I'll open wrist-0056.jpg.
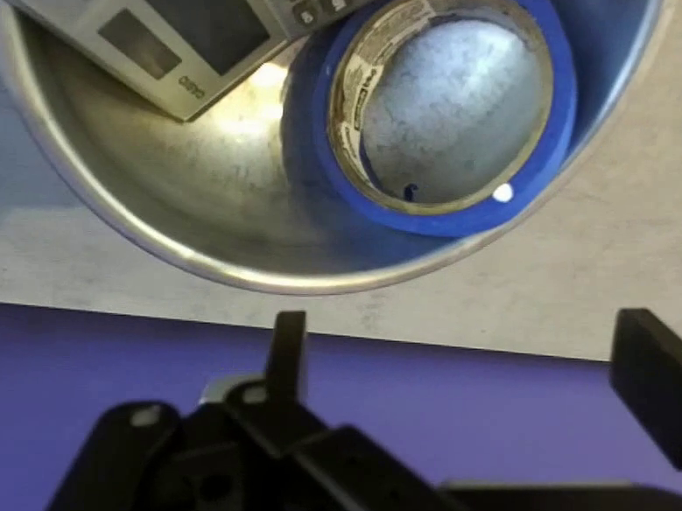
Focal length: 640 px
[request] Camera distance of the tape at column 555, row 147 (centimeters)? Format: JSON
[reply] {"estimate_cm": 20.7}
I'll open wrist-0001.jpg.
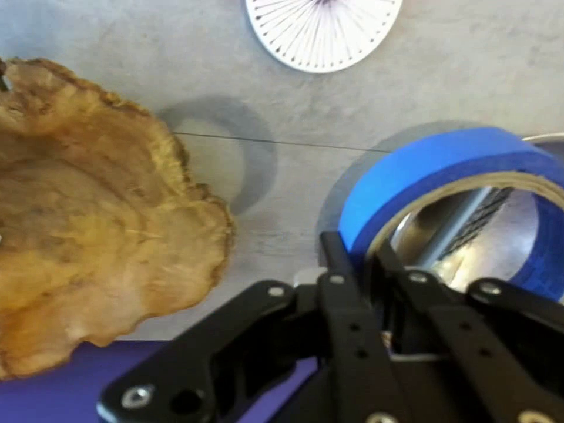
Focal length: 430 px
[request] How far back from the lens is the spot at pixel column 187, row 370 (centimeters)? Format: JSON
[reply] {"estimate_cm": 9.0}
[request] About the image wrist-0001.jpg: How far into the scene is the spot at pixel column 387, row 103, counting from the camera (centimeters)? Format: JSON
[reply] {"estimate_cm": 33.7}
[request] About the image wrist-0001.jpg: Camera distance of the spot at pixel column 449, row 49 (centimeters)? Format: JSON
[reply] {"estimate_cm": 32.2}
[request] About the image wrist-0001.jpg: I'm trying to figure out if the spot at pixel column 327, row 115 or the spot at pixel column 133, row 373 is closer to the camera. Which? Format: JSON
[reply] {"estimate": "spot at pixel column 133, row 373"}
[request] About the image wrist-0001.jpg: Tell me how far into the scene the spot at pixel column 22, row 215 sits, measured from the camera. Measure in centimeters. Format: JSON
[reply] {"estimate_cm": 33.0}
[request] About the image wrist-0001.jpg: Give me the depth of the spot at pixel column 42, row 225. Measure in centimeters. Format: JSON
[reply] {"estimate_cm": 33.6}
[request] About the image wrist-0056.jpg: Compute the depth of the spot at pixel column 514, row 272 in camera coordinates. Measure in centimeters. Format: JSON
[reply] {"estimate_cm": 38.1}
